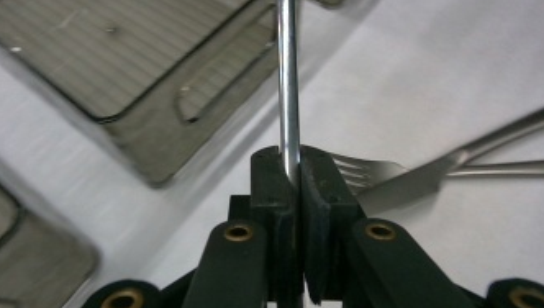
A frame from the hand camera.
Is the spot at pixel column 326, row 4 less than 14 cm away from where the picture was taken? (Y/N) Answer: N
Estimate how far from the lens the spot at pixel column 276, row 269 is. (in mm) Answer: 79 mm
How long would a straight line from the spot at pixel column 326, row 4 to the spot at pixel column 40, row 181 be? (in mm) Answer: 242 mm
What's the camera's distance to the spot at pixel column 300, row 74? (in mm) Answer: 253 mm
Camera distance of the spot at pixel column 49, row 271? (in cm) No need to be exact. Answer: 15 cm
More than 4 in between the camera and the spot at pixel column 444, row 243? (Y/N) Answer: Y
